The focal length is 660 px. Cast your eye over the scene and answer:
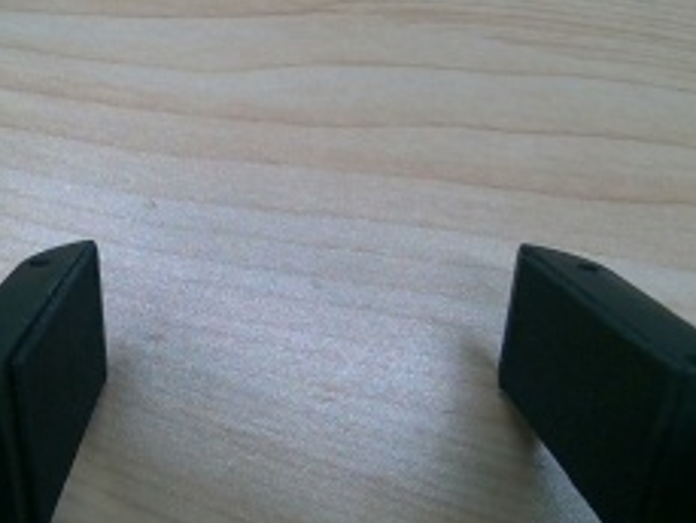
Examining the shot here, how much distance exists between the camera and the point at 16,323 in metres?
0.07

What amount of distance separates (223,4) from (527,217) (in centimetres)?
8.0

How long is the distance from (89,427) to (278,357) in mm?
32

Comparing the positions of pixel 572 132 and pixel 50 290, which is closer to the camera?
pixel 50 290

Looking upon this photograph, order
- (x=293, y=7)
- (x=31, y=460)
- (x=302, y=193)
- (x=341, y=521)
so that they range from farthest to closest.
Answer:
(x=293, y=7)
(x=302, y=193)
(x=341, y=521)
(x=31, y=460)

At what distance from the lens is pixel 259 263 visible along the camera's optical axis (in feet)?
0.38

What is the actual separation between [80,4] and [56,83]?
0.93 inches

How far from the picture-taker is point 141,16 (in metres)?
0.14

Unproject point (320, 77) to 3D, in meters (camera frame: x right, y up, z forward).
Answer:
(-0.006, 0.038, 0.139)

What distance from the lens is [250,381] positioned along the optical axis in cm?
10.5

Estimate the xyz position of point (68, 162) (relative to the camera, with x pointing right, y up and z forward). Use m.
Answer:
(-0.053, 0.019, 0.120)

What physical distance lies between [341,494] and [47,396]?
0.05 m

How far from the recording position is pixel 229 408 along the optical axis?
0.10m

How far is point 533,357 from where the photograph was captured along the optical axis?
3.60 inches

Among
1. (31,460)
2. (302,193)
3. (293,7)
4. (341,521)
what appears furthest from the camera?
(293,7)

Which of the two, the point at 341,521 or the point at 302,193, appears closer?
the point at 341,521

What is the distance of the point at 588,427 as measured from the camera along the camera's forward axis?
0.266ft

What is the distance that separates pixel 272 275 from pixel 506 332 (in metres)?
0.04

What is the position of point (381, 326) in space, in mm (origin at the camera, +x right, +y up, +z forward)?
(5, -11, 113)

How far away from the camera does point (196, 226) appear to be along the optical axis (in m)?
0.12

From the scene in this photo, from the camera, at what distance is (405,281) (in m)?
0.12

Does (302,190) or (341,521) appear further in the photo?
(302,190)

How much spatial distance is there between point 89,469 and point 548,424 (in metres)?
0.07
